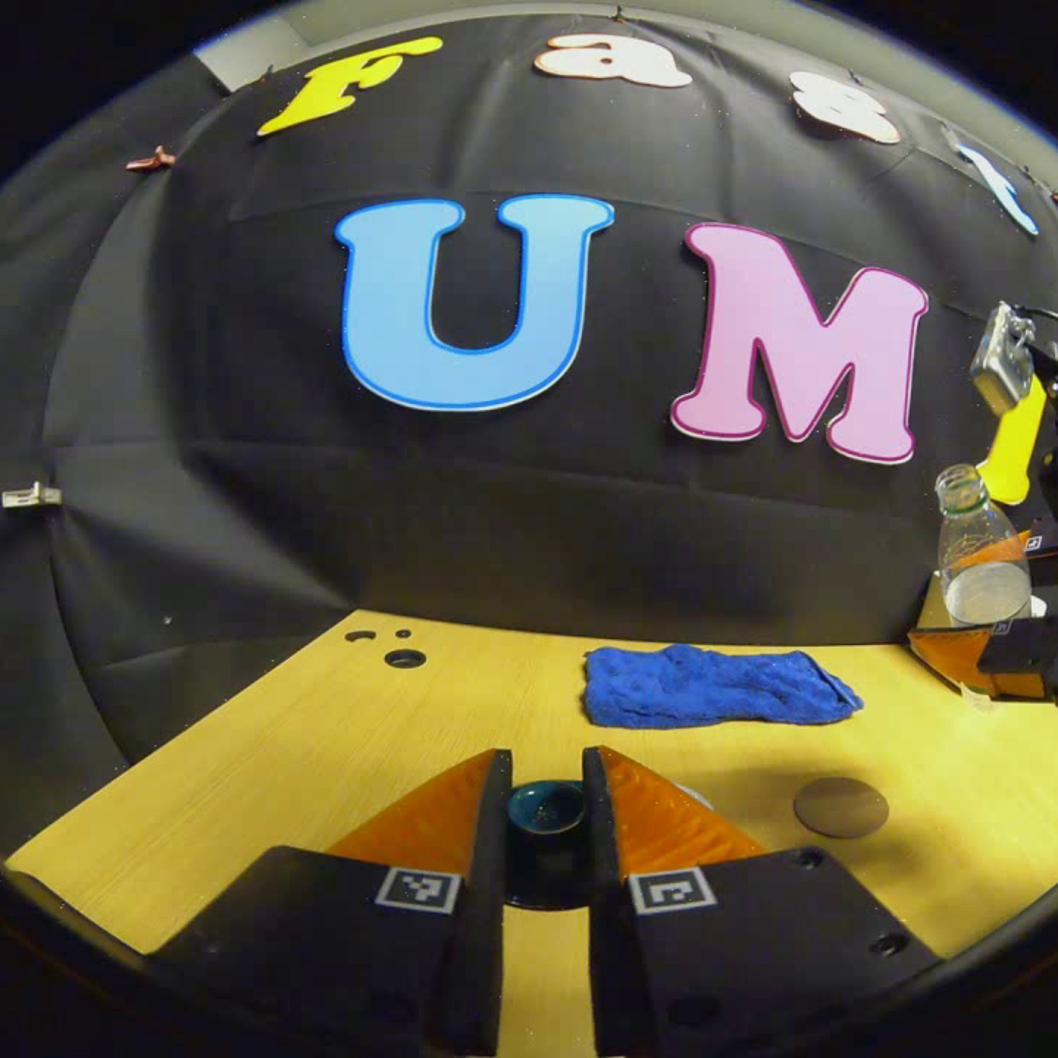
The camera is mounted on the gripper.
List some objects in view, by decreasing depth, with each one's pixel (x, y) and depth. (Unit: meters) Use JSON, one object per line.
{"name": "blue cloth", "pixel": [678, 685], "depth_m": 0.530}
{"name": "blue letter U", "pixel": [393, 348], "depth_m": 0.501}
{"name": "pink letter M", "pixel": [758, 303], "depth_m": 0.461}
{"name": "brown round coaster", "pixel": [836, 807], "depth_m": 0.301}

